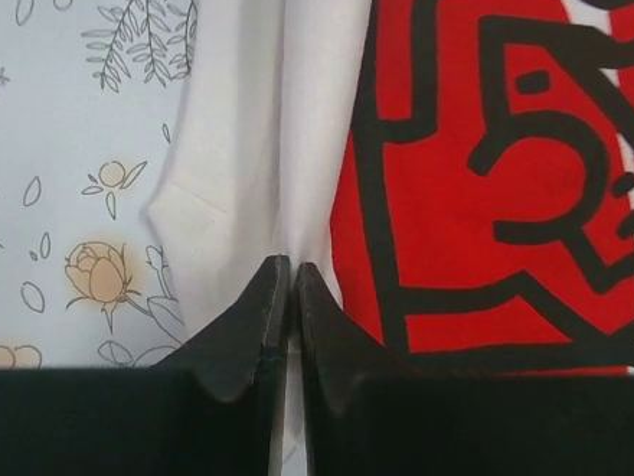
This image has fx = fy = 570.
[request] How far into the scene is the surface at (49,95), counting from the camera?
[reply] about 16.3 cm
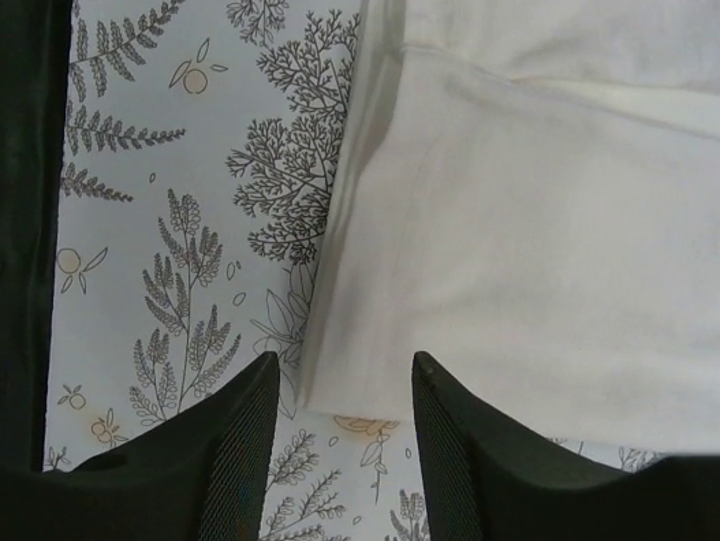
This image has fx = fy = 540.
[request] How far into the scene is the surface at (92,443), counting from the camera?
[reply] about 19.4 cm
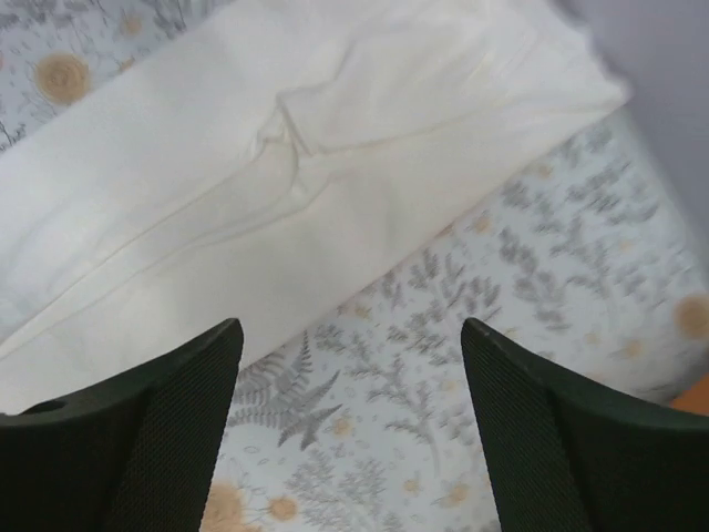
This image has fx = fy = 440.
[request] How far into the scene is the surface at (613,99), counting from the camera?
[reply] about 39.2 cm
